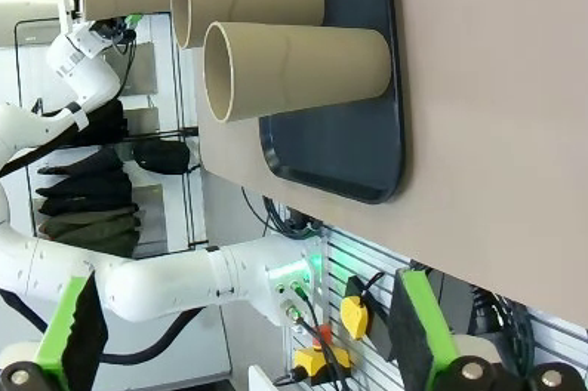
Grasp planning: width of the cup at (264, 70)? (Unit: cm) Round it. 7 centimeters
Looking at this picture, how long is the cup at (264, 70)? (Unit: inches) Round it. 7 inches
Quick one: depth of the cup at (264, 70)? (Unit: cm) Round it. 43 centimeters
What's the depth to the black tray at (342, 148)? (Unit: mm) 585 millimeters
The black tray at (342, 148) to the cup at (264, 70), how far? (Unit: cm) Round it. 20 centimeters
